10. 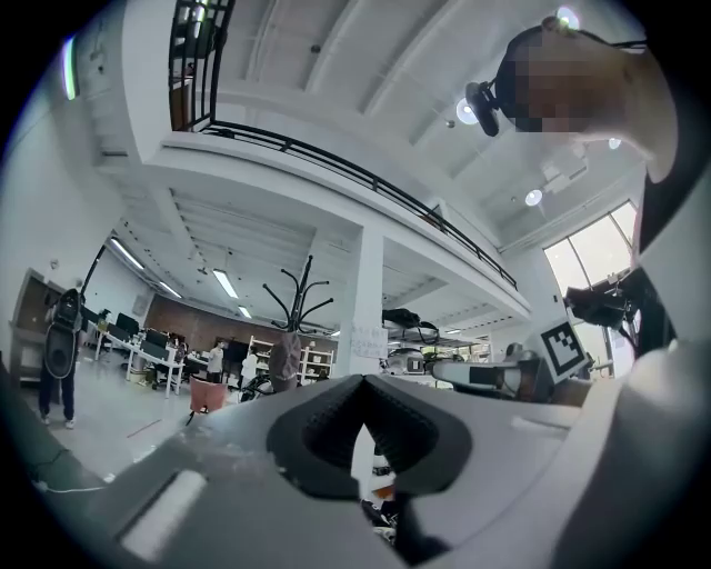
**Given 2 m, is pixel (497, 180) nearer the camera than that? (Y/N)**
N

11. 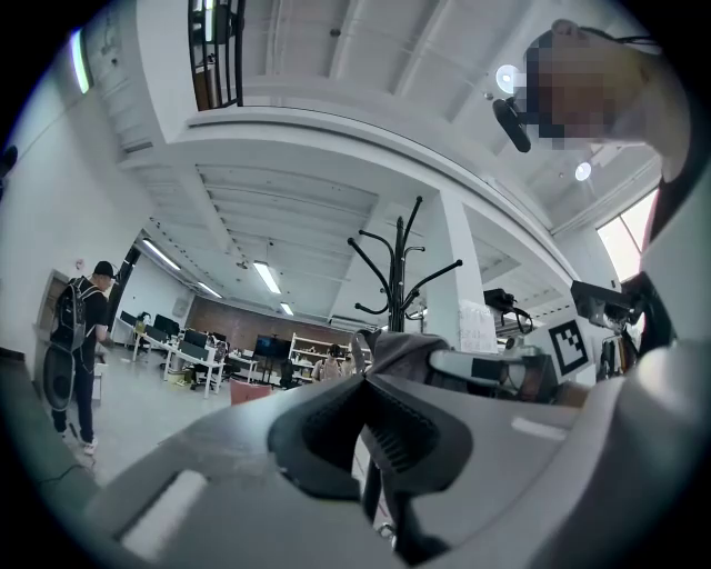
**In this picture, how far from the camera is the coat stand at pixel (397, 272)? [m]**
About 0.54 m

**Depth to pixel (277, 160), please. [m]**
About 0.95 m

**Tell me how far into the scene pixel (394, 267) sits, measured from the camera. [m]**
About 0.56 m

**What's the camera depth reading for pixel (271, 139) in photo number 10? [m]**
About 1.66 m

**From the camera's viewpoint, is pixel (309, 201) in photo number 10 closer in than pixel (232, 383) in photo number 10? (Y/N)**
Y

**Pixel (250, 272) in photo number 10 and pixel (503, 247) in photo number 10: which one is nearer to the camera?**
Pixel (250, 272) in photo number 10

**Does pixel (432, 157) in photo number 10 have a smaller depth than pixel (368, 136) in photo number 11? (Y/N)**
N

